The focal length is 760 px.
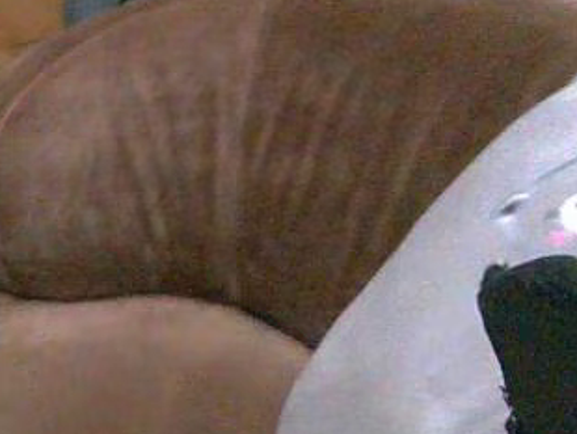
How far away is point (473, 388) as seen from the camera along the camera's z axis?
41.2 centimetres

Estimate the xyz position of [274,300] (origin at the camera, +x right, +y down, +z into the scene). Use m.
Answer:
(-0.015, 0.089, 0.811)

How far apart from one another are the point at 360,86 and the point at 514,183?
1.002 feet

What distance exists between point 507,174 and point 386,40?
307mm

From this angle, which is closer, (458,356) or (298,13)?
(458,356)

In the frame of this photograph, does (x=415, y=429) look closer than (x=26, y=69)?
Yes

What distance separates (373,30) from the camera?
75.3 cm

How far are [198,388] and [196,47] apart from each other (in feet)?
1.159

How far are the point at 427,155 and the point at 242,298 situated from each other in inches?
10.55

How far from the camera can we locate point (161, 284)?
85.6 centimetres

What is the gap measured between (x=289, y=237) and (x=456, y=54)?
23.4 cm

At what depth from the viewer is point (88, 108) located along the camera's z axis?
0.779 m

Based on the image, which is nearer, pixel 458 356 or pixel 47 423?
pixel 458 356

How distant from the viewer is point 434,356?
0.437 m

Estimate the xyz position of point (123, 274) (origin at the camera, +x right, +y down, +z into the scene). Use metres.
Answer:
(-0.185, 0.065, 0.840)

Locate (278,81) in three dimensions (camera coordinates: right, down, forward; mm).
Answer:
(-11, -139, 782)

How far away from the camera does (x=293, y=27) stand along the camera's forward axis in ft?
2.586

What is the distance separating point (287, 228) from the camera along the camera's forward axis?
2.554 ft

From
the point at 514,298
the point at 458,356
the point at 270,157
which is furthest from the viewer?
the point at 270,157

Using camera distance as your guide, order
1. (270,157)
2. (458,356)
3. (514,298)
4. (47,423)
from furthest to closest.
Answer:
(270,157), (47,423), (458,356), (514,298)

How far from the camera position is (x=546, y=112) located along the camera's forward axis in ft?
1.672

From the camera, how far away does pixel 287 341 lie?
32.04 inches

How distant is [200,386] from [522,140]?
1.240 ft
